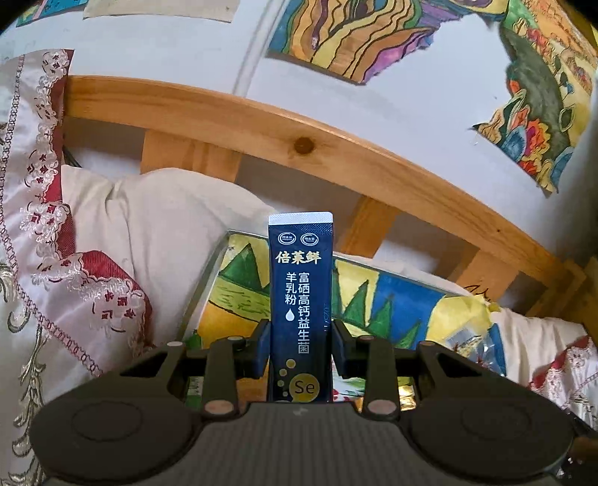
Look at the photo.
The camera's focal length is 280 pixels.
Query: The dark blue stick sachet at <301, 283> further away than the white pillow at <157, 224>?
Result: no
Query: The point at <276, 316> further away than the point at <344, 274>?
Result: no
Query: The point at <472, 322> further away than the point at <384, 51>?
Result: yes
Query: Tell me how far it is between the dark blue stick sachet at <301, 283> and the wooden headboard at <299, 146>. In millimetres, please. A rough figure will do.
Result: 181 millimetres
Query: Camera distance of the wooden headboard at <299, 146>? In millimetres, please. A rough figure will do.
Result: 264 millimetres
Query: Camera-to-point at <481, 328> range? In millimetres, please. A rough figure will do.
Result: 301 millimetres
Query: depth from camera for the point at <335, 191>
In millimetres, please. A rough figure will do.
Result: 303 millimetres
